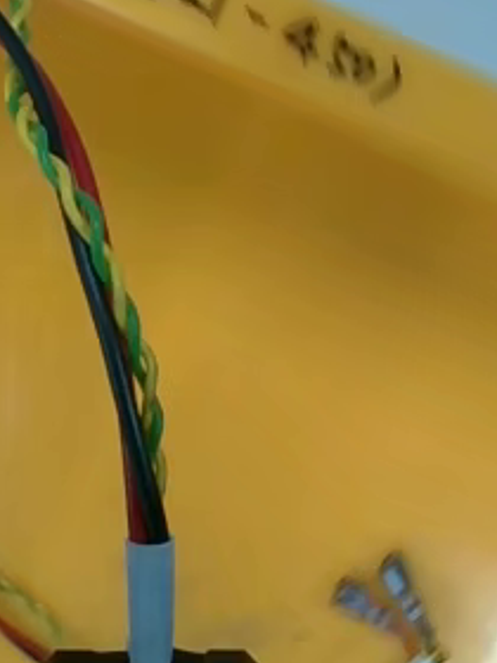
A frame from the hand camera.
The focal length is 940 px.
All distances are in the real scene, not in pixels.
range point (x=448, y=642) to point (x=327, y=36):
7.1 inches
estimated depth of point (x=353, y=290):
9.2 inches
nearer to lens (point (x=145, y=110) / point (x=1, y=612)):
point (x=145, y=110)
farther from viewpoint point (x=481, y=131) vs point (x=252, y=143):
point (x=252, y=143)
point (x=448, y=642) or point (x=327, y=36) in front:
point (x=327, y=36)
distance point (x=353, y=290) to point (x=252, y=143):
1.8 inches
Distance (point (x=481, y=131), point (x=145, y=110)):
3.4 inches
